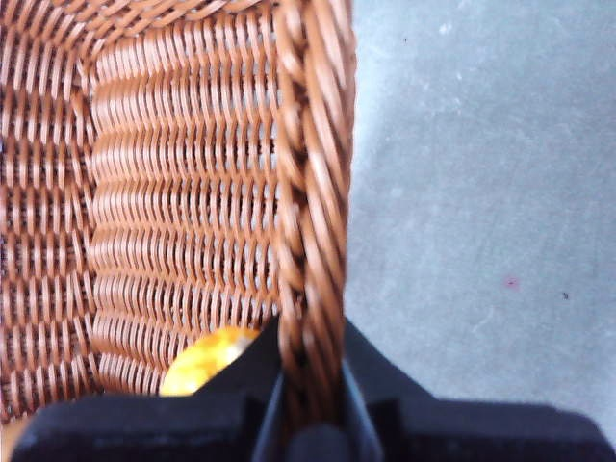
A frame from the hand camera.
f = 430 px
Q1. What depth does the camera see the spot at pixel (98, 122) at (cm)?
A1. 22.6

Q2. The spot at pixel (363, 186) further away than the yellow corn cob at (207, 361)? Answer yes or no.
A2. Yes.

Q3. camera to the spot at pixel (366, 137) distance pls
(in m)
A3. 0.434

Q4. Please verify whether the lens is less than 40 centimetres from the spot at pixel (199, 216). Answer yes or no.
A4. Yes.

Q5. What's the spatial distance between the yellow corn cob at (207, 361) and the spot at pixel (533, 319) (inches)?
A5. 10.4

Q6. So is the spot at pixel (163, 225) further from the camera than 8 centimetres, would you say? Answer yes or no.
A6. Yes.

